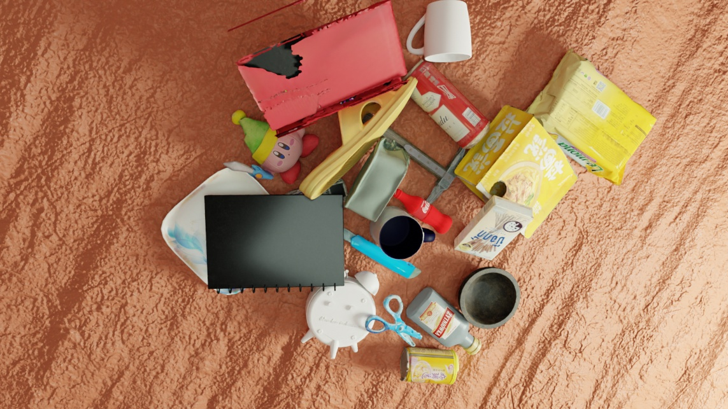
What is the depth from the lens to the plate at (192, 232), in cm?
102.0
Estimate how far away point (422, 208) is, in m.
1.043
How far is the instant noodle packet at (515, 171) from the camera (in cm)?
109.0
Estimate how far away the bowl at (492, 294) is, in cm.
113.2
